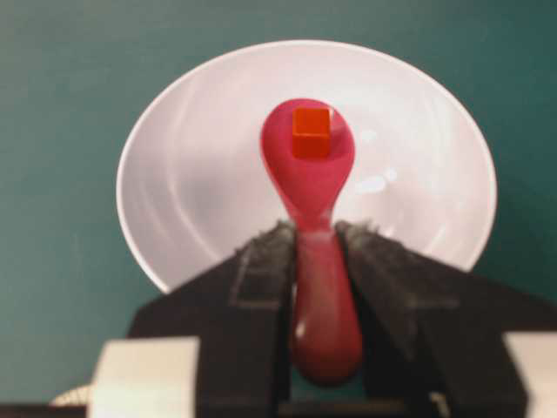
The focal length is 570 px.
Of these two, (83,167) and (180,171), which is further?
(83,167)

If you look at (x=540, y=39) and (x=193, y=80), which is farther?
(x=540, y=39)

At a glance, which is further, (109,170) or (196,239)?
(109,170)

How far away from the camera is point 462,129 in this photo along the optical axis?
0.812ft

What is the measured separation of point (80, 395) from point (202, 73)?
0.498 feet

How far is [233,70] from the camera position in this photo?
276 millimetres

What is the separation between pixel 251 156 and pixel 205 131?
0.092 ft

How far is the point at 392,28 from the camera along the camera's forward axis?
1.243ft

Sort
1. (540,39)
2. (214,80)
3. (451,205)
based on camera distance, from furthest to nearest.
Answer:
(540,39) > (214,80) > (451,205)

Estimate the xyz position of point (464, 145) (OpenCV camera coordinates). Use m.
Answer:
(0.082, -0.031, 0.246)

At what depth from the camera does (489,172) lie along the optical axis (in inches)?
9.00

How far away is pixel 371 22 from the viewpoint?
15.08 inches

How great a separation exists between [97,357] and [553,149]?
26.8 cm

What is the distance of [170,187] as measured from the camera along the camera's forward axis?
0.854ft

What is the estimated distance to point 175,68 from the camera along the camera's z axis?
360 mm

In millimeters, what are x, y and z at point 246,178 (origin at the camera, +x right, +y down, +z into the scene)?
(-15, -20, 291)

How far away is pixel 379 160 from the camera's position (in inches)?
11.27

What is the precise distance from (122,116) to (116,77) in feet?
0.110

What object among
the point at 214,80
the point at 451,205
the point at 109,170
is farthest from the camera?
the point at 109,170

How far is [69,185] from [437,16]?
0.869 feet

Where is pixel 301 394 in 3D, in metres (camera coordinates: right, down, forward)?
(0.011, 0.076, 0.243)

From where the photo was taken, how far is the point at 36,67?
0.361m

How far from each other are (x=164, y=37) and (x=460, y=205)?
234mm
